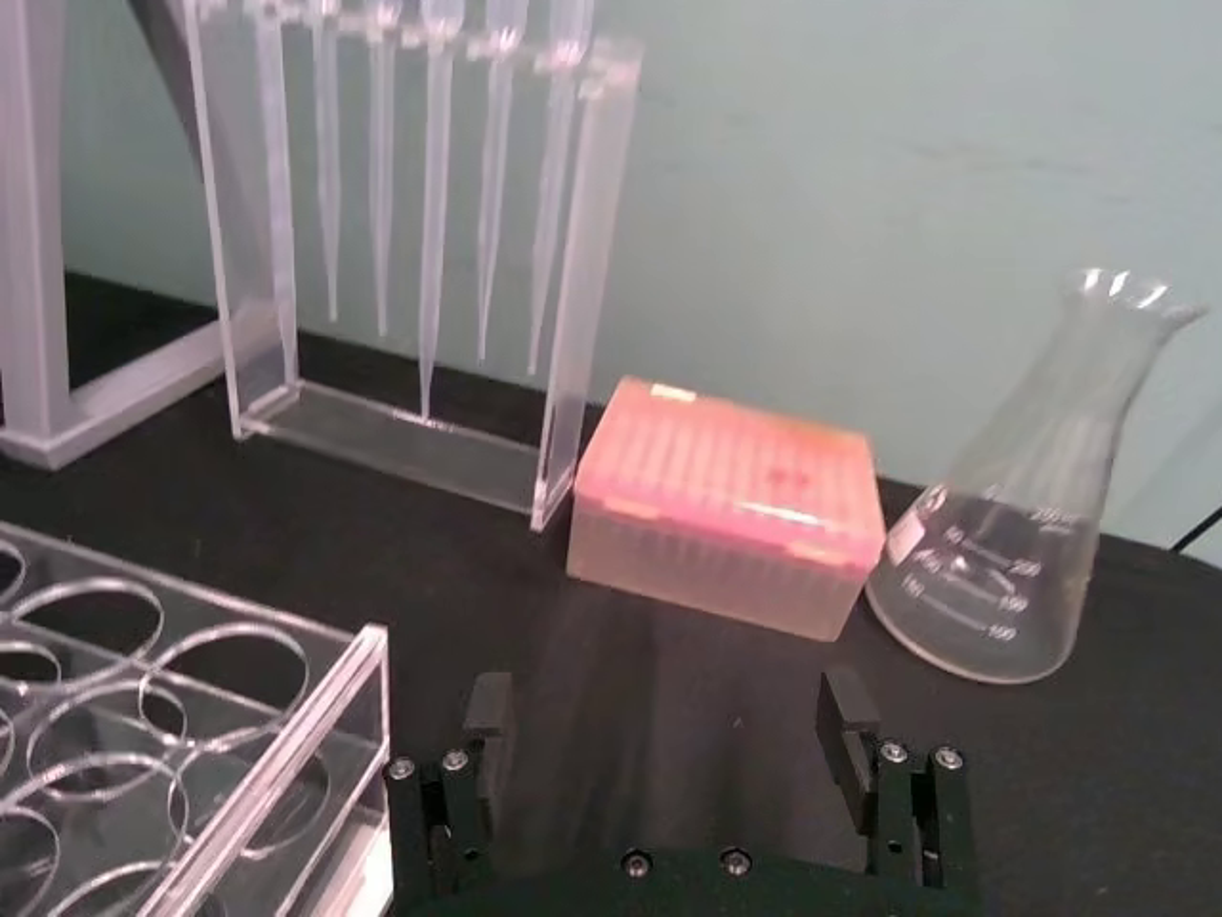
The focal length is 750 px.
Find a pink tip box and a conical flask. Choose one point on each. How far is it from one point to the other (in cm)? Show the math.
Pink tip box: pixel (730, 501), depth ≈ 28.4 cm
Conical flask: pixel (1012, 545), depth ≈ 26.9 cm
Difference across the image ≈ 10.1 cm
Depth difference = 28.4 - 26.9 = 1.5 cm
Total distance = √(difference across the image² + depth difference²) = √(10.1² + 1.5²) = 10.2 cm
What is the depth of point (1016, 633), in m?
0.280
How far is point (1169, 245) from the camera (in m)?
0.427
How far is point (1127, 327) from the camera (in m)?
0.231
